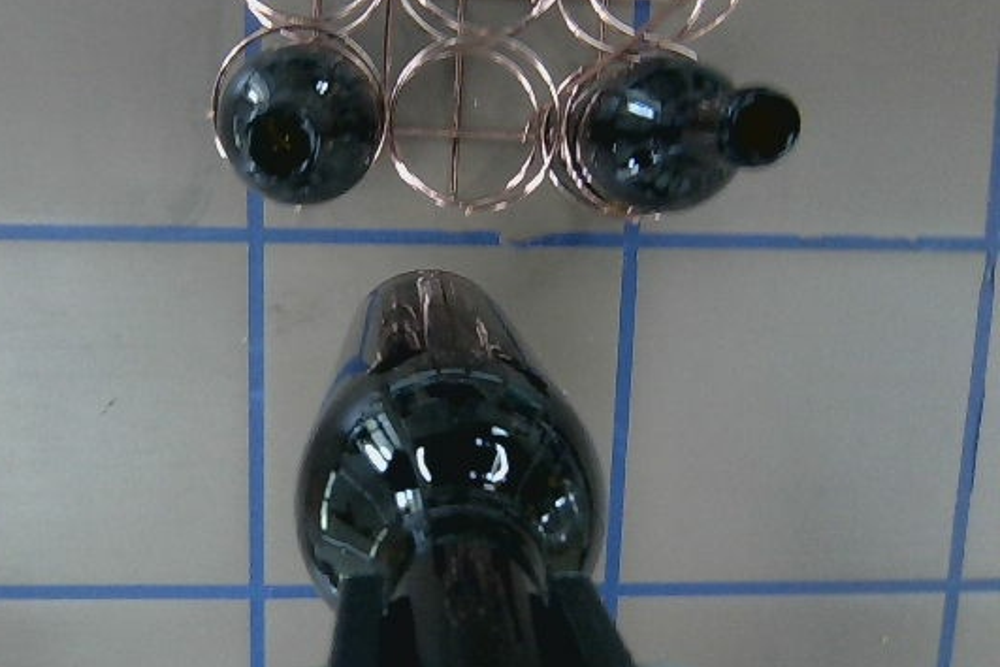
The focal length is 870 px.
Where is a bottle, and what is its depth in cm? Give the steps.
Position in the image: (667, 129)
Opposite edges: (644, 61), (714, 192)
Span in the image = sqrt((714 - 644)^2 + (192 - 61)^2) = 149 px
Physical span ≈ 6.7 cm
Depth = focal length * physical span / span in the image = 870 * 6.7 / 149 = 39.1 cm
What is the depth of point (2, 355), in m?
0.550
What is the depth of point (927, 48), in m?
0.544
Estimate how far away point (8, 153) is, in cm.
53.2
